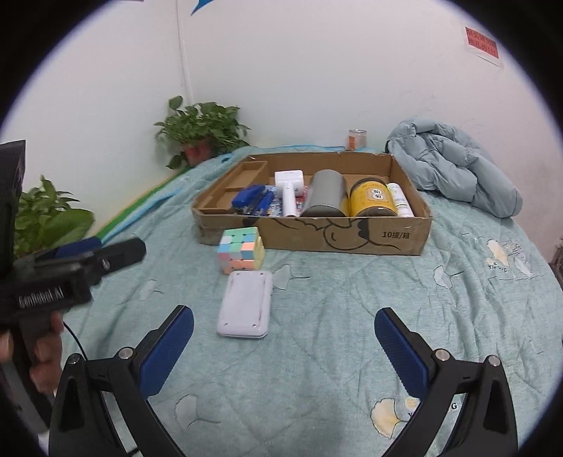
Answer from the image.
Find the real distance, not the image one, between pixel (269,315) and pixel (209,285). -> 126 mm
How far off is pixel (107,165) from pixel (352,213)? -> 922 mm
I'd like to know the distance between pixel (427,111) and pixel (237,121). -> 991 mm
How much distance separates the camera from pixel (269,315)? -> 264 mm
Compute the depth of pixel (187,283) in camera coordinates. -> 343 mm
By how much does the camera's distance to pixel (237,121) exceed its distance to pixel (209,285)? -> 673 mm
